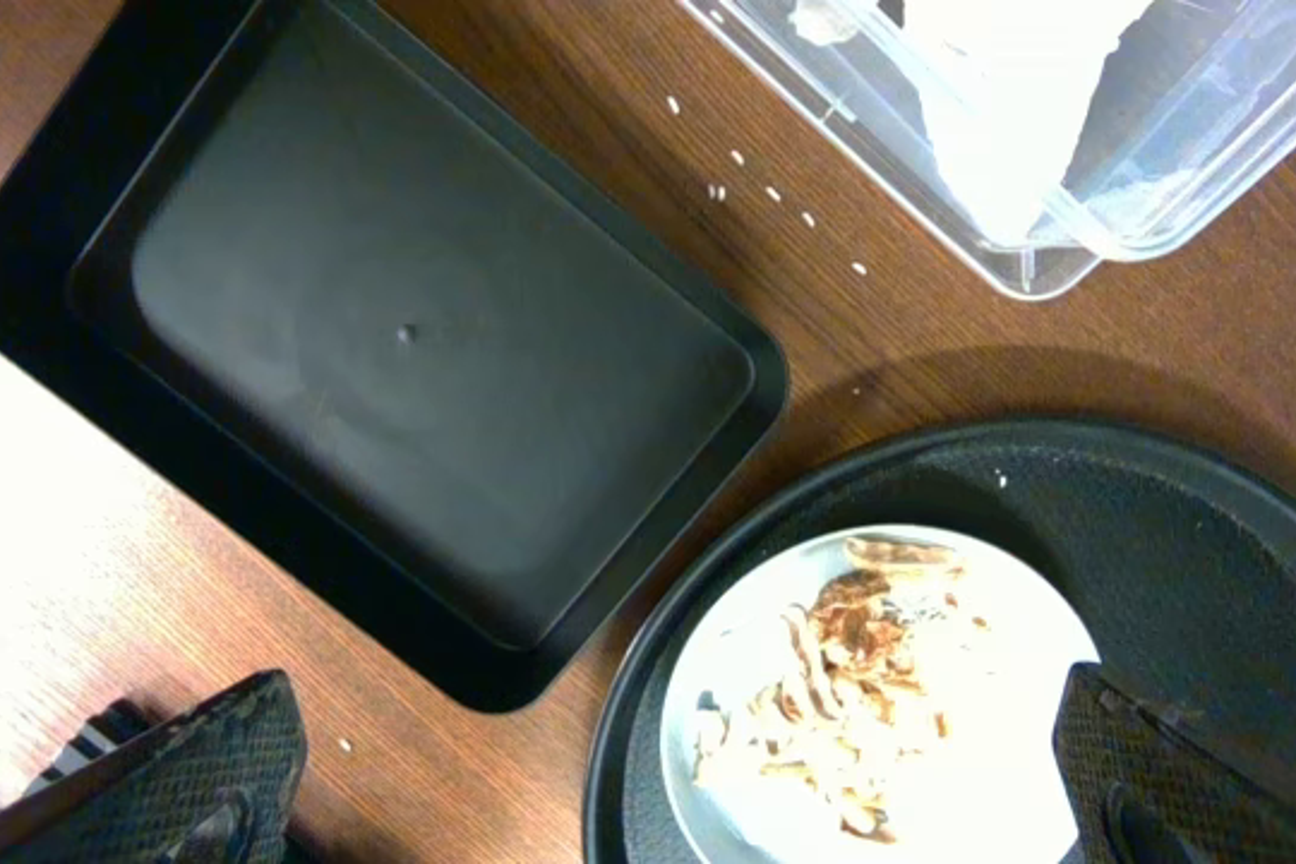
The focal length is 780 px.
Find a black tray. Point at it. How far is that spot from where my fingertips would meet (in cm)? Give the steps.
Where the fingertips would meet: at (678, 710), depth ≈ 9.5 cm
Black tray: at (291, 262), depth ≈ 32.1 cm
Ahead = object depth - fingertip depth = 32.1 - 9.5 = 22.6 cm
Right of the fingertips ≈ -16.3 cm
Down from the fingertips ≈ -10.5 cm
Distance = √(ahead² + right² + down²) = √(22.6² + (-16.3)² + (-10.5)²) = 29.8 cm
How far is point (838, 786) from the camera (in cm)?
33.7
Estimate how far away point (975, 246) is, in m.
0.32
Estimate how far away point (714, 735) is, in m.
0.34
